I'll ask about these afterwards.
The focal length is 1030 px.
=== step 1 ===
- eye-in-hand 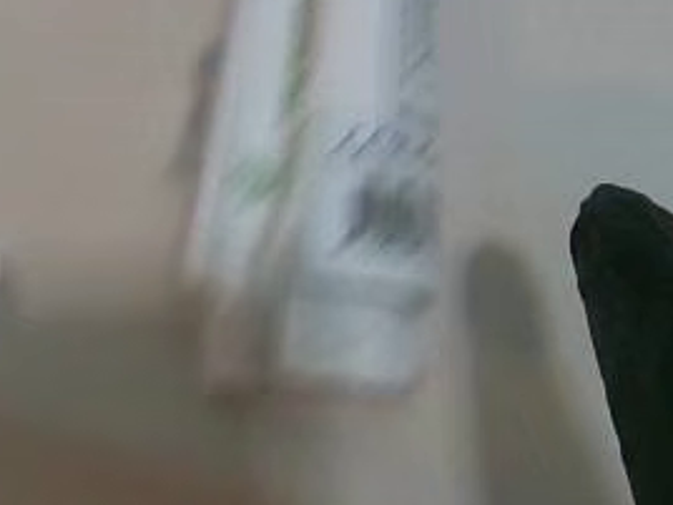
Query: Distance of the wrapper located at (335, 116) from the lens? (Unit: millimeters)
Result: 153 mm
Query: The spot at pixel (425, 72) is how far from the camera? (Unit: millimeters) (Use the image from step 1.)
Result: 155 mm
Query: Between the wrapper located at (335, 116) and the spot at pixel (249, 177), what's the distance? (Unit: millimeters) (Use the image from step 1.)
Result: 16 mm
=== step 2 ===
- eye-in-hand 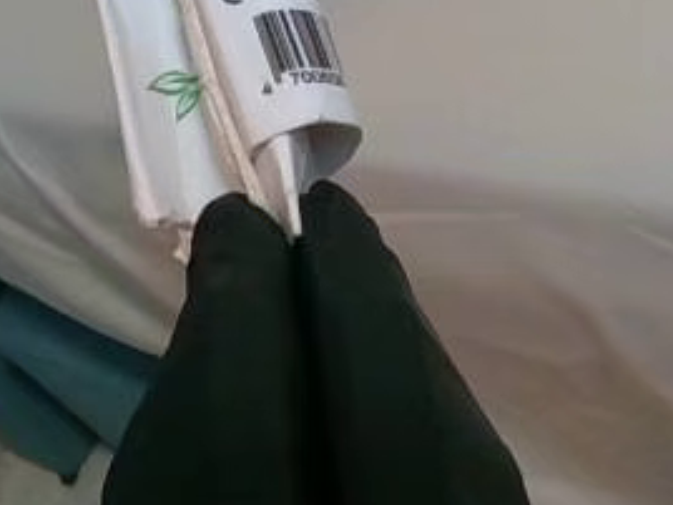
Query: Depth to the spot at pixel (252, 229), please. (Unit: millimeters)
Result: 99 mm
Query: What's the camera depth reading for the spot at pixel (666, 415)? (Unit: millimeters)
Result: 310 mm
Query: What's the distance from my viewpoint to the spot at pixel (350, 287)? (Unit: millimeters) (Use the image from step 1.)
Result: 143 mm
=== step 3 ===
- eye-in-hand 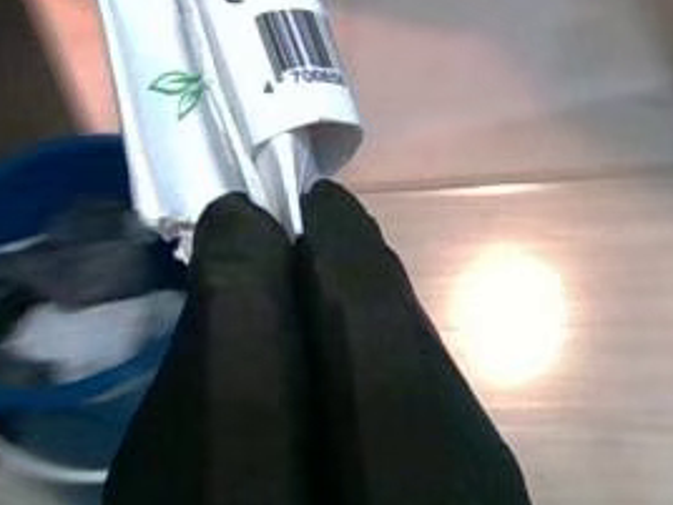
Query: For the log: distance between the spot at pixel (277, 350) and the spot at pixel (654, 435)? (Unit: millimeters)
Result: 961 mm
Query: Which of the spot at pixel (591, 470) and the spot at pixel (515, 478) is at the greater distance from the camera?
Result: the spot at pixel (591, 470)
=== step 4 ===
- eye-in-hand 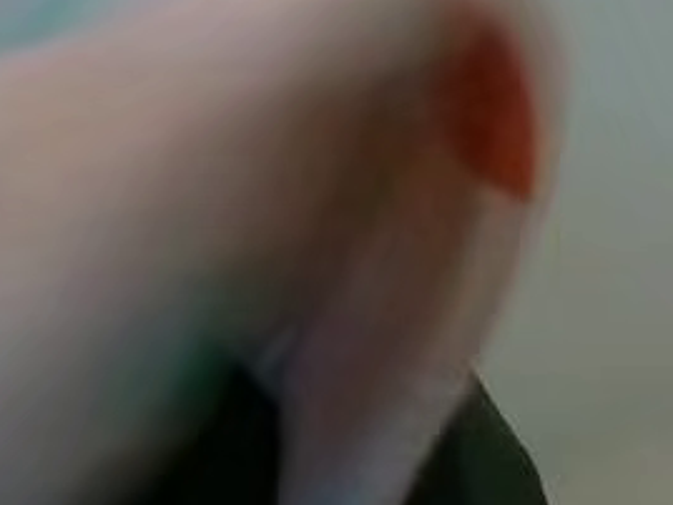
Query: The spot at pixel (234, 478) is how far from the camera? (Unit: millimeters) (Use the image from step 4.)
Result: 69 mm
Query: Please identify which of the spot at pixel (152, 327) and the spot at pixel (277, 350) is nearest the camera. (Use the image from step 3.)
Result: the spot at pixel (277, 350)
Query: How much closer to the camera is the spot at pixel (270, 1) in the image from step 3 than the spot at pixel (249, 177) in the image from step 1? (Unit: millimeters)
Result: 33 mm
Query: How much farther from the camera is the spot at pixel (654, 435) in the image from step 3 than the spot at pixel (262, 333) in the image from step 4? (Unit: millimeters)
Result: 910 mm
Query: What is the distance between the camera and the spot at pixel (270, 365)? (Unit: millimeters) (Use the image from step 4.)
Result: 73 mm
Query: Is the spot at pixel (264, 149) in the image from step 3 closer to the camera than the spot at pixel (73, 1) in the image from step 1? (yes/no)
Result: yes
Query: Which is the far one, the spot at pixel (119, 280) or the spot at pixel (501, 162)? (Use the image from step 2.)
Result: the spot at pixel (119, 280)
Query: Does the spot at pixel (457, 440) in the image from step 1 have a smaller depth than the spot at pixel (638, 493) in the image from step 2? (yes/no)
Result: yes
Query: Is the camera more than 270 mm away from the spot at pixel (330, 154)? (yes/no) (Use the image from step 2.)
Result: no
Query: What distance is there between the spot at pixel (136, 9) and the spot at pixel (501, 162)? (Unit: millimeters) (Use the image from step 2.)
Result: 177 mm
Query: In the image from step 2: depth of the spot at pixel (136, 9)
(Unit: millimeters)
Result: 130 mm
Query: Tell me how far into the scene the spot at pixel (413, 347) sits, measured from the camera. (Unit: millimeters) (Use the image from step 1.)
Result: 140 mm
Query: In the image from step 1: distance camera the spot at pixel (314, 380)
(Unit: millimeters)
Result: 140 mm
